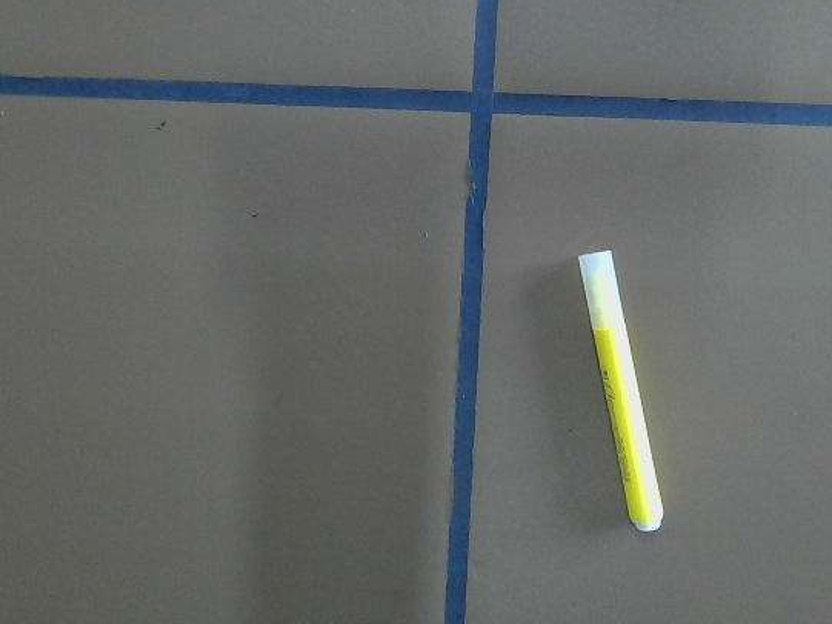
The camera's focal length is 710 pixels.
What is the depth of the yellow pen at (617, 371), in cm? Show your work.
Actual size ≈ 13.5 cm
Endpoints: (594, 254), (649, 531)
Apparent size = √((649 − 594)² + (531 − 254)²) = 282 px
Distance = focal length × actual size / apparent size = 710 × 13.5 / 282 = 34.0 cm
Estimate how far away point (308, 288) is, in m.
0.35
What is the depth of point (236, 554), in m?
0.36
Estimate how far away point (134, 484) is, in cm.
35.9
